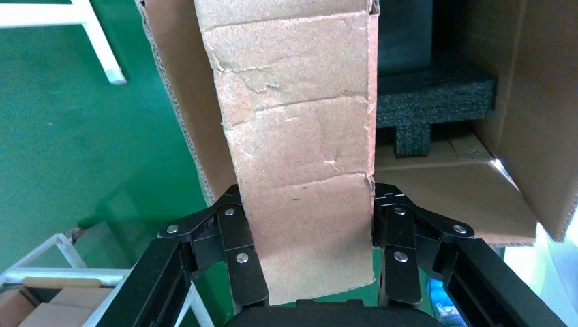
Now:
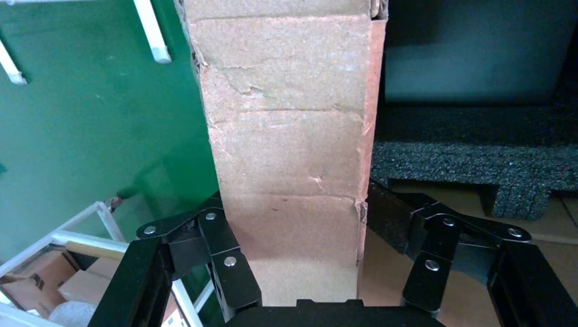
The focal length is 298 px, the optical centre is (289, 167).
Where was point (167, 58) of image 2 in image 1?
[122, 80]
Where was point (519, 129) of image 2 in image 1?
[405, 85]
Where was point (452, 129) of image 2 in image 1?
hidden
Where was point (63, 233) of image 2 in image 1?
[19, 270]
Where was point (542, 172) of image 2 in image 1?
[421, 111]
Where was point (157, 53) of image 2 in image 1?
[112, 75]
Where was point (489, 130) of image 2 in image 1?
[384, 88]
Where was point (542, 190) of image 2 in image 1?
[424, 126]
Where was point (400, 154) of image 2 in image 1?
hidden
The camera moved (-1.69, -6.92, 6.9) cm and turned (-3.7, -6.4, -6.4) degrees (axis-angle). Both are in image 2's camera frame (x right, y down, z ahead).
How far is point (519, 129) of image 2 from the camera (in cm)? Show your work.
In image 1: (405, 85)
Lens distortion: small
Without the rotation = (405, 85) rotated by (3.7, 6.4, 6.4) degrees = (458, 75)
Disparity in x = 458 - 519 = -61 px
Pixels from centre = 458 - 289 = 169 px
Depth = (focal length · move right - pixels from centre · move ahead) / disparity = (298 · (-1.69) - 169 · 6.9) / (-61) = (-503.62 - 1166.1) / (-61) = -1669.72 / (-61) = 27.4 cm
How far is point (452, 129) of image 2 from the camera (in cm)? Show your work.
In image 1: hidden, so can't triangulate
Depth ≈ 28.2 cm
